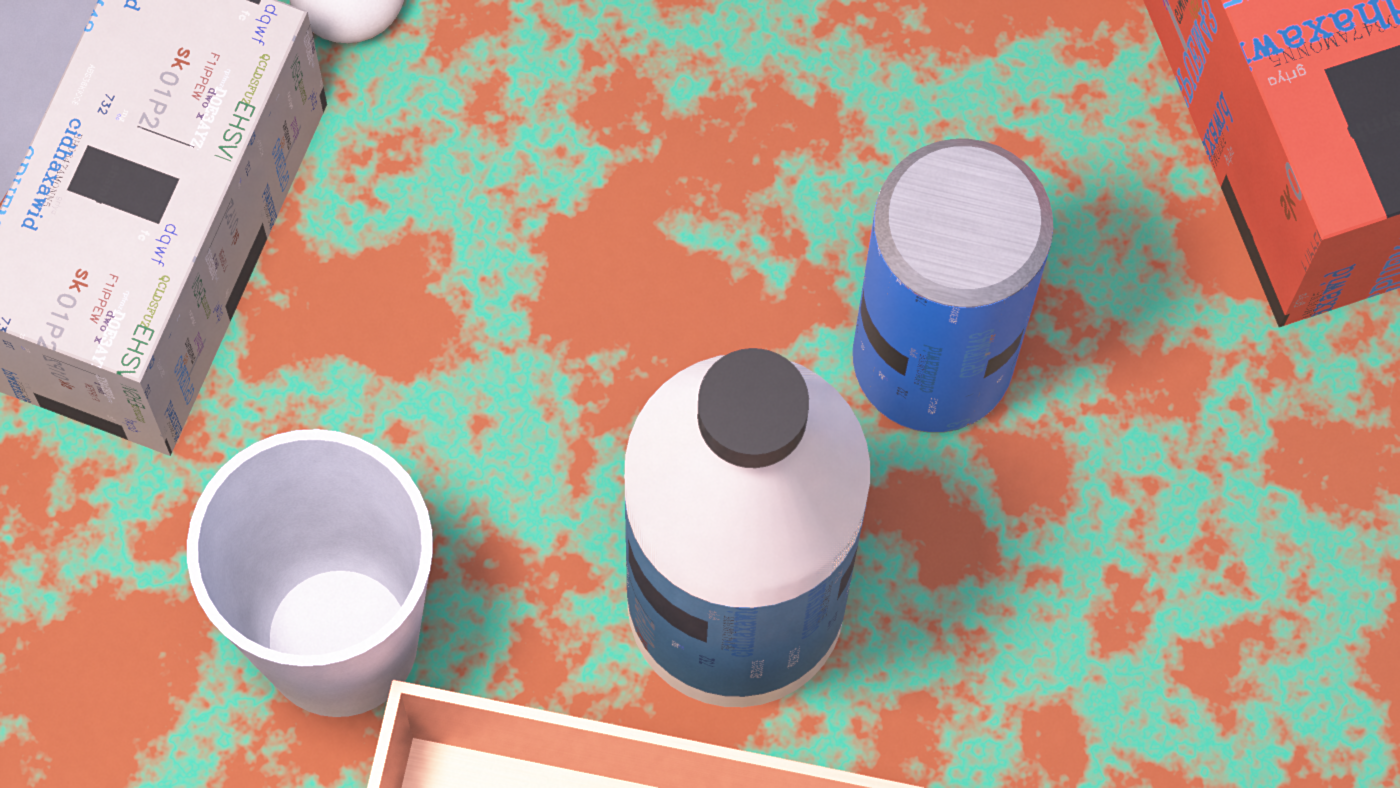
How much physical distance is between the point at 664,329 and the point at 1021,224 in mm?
171

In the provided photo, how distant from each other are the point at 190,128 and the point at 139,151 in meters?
0.017

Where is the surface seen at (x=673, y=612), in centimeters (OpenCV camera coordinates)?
(-0.8, 6.5, 112.5)

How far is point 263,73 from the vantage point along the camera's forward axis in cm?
119.3

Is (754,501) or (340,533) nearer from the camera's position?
(754,501)

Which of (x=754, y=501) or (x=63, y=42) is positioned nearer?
(x=754, y=501)

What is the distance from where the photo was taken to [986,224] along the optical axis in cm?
112.3

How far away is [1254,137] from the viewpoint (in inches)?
47.68

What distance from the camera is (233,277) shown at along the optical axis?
48.52 inches

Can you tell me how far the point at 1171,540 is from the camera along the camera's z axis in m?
1.233

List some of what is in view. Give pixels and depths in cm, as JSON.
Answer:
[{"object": "bottle", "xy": [742, 526], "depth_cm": 105.5}, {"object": "can", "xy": [950, 283], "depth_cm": 111.7}]

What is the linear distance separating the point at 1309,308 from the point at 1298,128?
0.083 meters

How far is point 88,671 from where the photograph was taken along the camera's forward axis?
121.5 centimetres

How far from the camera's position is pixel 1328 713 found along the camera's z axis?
1.216 meters

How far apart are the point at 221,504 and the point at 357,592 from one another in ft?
0.342

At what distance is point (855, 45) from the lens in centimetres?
128.4

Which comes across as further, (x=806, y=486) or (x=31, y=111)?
(x=31, y=111)

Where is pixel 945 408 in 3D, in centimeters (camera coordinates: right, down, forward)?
(7.8, 0.5, 121.4)
